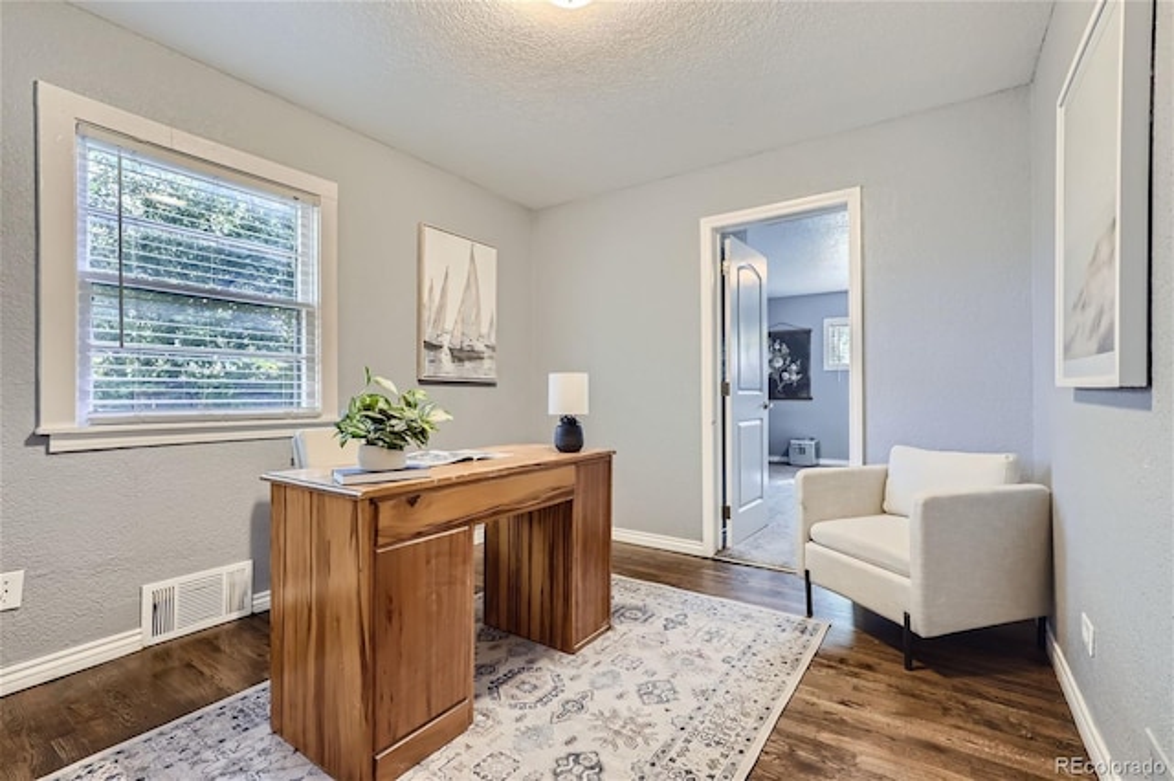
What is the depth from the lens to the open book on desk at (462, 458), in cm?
206.9
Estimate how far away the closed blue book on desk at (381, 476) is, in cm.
159.7
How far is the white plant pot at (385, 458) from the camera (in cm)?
163.5
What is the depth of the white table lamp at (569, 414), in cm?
239.1
